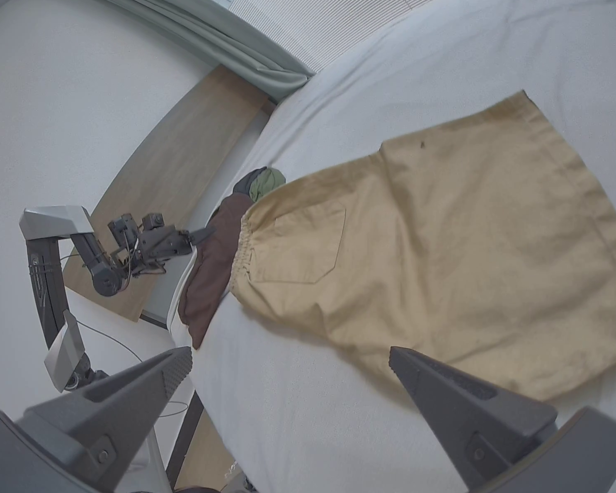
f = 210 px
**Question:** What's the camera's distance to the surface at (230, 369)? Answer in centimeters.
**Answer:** 30.9

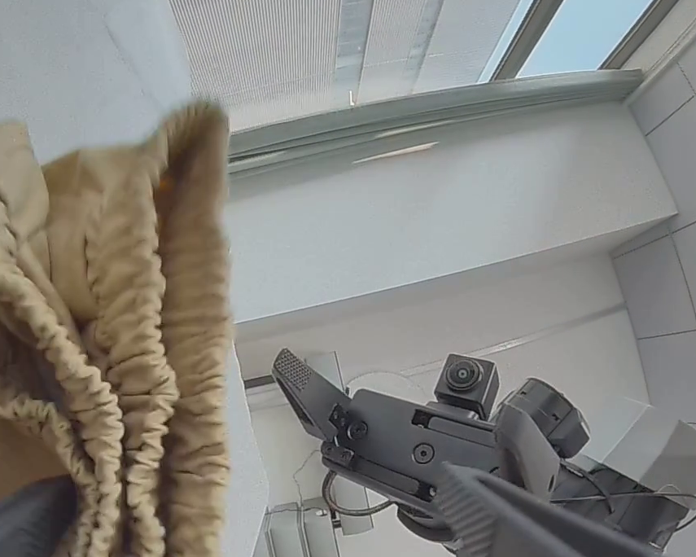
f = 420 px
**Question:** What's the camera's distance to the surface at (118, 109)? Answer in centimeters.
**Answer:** 41.6

